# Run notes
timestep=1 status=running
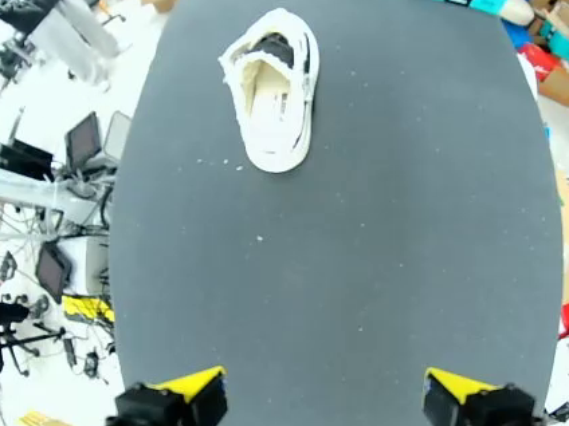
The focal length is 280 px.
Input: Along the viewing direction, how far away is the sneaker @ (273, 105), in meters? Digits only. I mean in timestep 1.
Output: 0.349
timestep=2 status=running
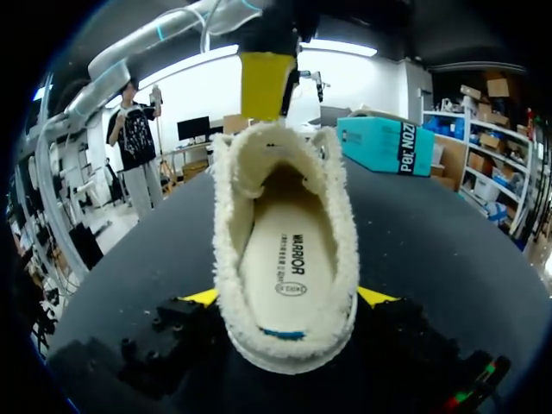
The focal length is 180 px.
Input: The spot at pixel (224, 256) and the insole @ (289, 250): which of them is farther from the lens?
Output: insole @ (289, 250)
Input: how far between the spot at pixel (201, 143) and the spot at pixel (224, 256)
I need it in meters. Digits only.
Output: 3.294
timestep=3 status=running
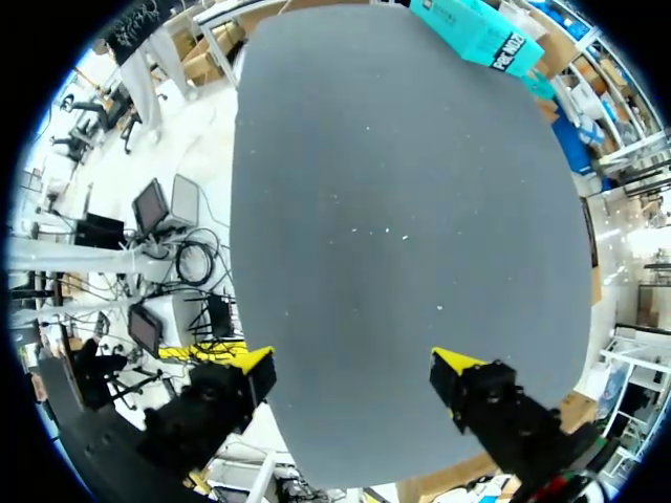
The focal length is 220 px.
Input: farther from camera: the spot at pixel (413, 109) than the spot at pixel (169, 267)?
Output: no
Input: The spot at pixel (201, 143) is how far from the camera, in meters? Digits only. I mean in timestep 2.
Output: 2.695
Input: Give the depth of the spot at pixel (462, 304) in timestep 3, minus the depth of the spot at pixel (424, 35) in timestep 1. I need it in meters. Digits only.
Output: -0.114
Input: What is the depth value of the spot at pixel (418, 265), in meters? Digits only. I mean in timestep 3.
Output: 0.258
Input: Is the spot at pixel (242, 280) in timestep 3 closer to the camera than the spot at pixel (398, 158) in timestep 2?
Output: yes
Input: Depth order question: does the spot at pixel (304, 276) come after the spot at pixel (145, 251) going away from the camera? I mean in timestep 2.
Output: no
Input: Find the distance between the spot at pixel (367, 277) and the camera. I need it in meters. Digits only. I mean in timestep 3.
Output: 0.256
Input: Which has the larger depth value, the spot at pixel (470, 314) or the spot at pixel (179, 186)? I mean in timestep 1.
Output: spot at pixel (179, 186)
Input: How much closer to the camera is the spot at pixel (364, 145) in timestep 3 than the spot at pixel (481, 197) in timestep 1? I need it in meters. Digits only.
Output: 0.045
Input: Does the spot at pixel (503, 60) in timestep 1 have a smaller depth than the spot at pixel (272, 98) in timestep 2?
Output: no
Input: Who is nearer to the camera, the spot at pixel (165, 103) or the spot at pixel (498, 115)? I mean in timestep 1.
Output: spot at pixel (498, 115)
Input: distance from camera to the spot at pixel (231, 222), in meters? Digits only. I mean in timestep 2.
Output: 0.099
